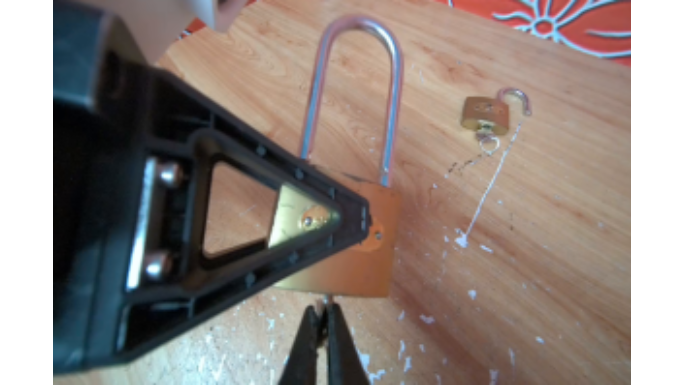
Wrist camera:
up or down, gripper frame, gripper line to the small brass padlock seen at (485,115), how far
Up: 1.4 inches
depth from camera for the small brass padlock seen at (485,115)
About 10.6 inches
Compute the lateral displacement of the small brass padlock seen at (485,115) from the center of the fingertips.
Right: 7.7 inches
